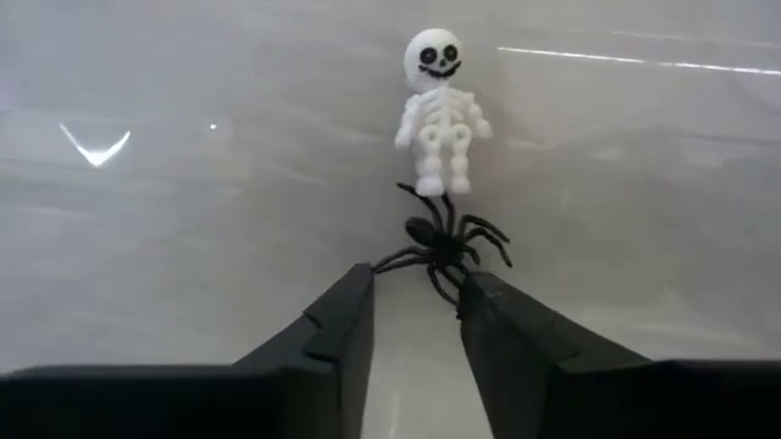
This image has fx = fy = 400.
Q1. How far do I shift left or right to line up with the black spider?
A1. 0.3 cm right

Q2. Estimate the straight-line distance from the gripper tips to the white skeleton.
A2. about 4.9 cm

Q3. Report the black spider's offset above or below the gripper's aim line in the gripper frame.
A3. 1.8 cm up

